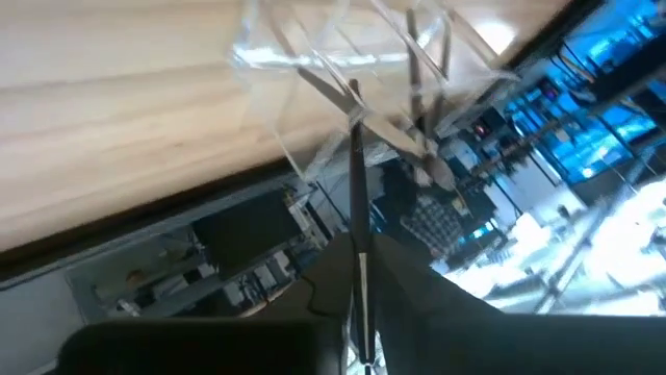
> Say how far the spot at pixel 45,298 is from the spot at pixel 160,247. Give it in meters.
About 0.75 m.
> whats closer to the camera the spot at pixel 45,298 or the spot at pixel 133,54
The spot at pixel 133,54.
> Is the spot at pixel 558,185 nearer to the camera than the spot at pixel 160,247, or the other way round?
The spot at pixel 160,247.
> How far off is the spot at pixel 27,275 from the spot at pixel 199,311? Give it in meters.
About 2.82 m.
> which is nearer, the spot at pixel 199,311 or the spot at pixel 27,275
The spot at pixel 27,275.
